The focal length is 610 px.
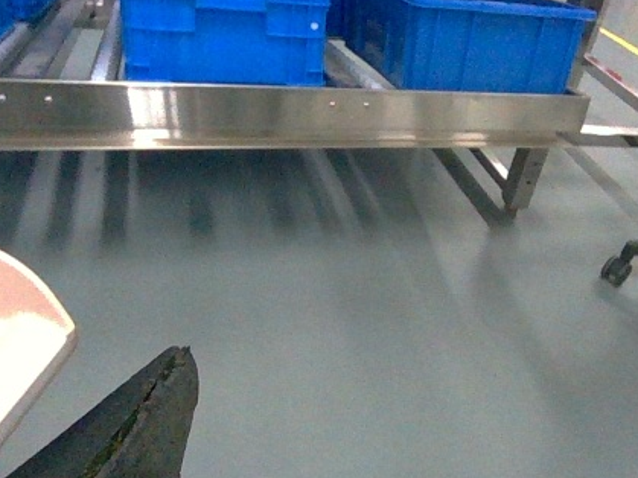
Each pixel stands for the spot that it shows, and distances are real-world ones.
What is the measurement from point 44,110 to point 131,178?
0.493 meters

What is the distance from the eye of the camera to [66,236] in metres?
1.194

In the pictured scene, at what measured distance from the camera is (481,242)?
1.320 meters

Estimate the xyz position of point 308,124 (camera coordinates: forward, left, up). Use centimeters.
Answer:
(100.5, 1.6, 18.7)

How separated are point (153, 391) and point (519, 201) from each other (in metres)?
1.389

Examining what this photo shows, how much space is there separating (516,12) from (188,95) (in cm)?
55.8

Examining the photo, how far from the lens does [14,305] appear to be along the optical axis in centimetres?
22.6

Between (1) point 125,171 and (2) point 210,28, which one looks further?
(1) point 125,171

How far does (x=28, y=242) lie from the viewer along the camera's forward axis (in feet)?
3.822

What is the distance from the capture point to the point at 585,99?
1097 mm

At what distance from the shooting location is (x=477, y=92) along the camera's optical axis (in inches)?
42.48

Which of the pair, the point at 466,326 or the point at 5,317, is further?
the point at 466,326

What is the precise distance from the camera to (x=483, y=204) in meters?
1.468

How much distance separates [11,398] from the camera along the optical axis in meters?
0.206

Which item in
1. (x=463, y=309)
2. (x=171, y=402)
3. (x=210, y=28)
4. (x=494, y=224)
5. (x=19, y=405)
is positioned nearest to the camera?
(x=171, y=402)

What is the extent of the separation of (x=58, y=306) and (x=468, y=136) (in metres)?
0.960

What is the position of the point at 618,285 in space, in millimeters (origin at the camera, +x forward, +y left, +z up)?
(1231, -632, -98)

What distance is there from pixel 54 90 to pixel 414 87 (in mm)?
566

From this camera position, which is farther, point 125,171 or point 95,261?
point 125,171

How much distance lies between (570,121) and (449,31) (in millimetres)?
304

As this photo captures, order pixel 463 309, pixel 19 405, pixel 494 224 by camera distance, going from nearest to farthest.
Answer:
pixel 19 405 < pixel 463 309 < pixel 494 224

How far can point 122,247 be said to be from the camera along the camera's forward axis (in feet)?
3.883

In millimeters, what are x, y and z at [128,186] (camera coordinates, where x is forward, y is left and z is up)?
(1370, 409, 113)
